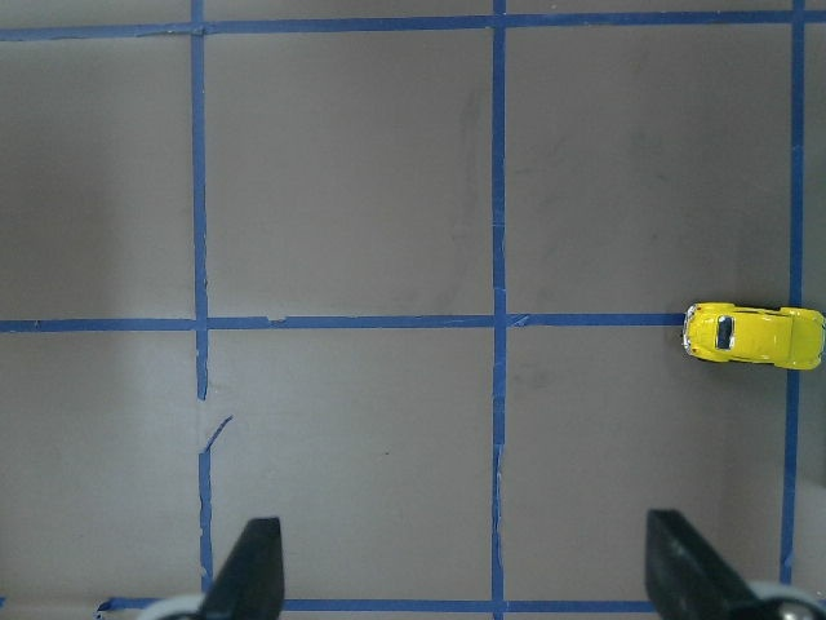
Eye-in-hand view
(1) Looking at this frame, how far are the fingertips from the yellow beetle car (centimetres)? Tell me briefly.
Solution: roughly 36.7 centimetres
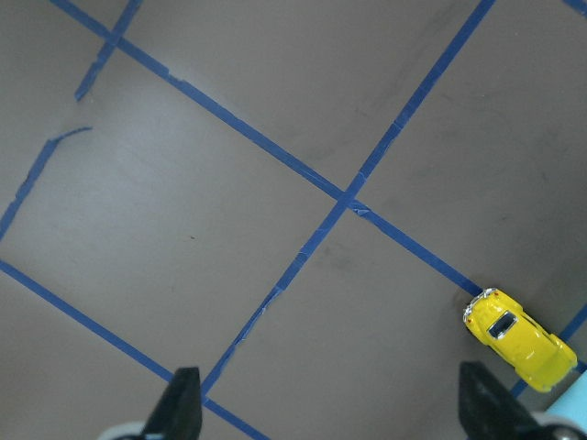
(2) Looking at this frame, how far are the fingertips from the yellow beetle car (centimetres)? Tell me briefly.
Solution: roughly 25.7 centimetres
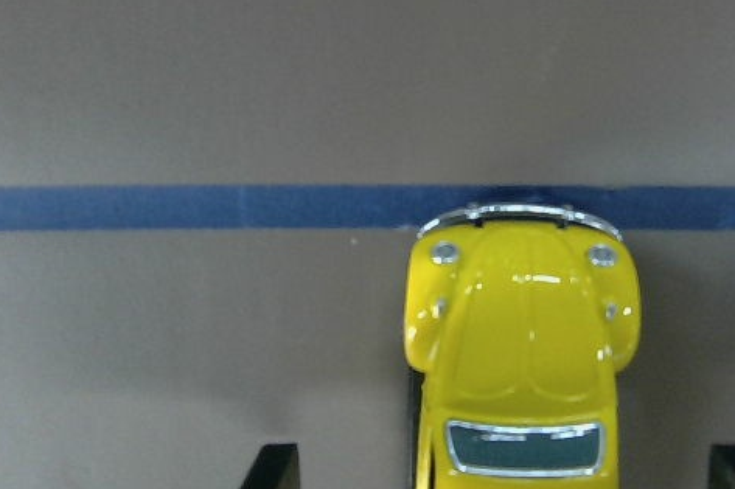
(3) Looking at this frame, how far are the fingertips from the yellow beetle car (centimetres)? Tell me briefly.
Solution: roughly 5.1 centimetres
